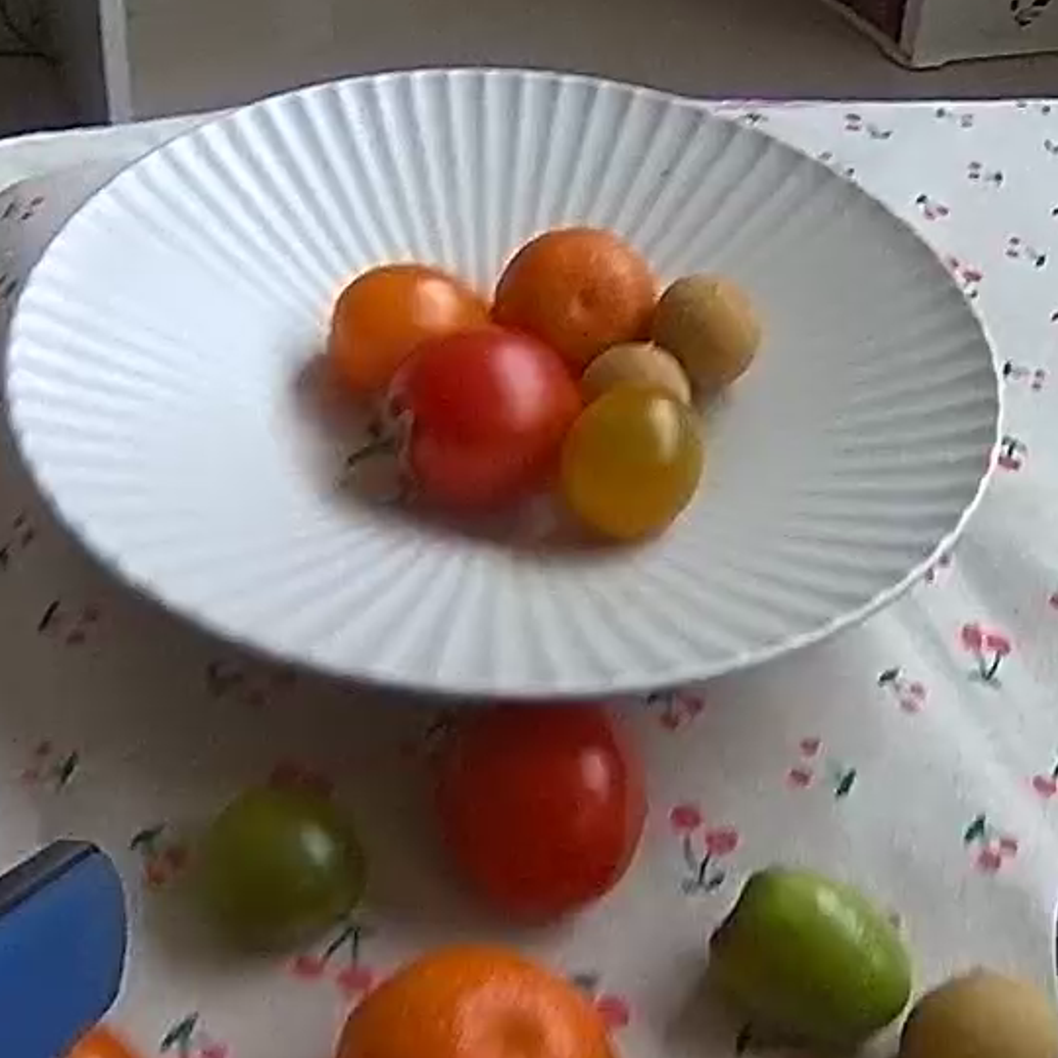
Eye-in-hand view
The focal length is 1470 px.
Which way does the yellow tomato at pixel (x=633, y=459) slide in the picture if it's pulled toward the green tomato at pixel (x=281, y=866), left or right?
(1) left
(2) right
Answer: 1
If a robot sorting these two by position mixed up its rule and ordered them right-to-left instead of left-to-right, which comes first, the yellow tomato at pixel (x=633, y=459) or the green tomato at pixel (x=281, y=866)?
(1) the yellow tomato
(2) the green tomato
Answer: 1
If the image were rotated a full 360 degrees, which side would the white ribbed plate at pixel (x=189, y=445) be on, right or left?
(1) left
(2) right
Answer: 1
